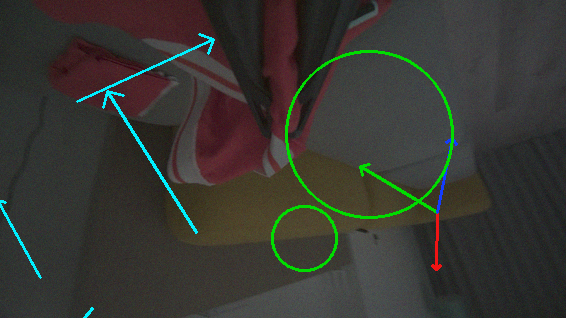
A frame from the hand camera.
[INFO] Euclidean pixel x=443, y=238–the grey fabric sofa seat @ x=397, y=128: 2833 mm
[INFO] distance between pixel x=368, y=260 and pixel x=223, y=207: 1577 mm
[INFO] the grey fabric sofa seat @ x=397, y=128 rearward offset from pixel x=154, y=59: 417 mm
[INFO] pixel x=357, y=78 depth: 538 mm
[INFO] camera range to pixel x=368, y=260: 1718 mm
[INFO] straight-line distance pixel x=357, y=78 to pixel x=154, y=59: 445 mm
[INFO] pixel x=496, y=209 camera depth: 2434 mm
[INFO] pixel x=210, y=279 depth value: 795 mm
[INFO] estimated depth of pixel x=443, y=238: 2734 mm
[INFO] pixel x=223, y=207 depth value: 613 mm
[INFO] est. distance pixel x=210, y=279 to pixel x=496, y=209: 3247 mm
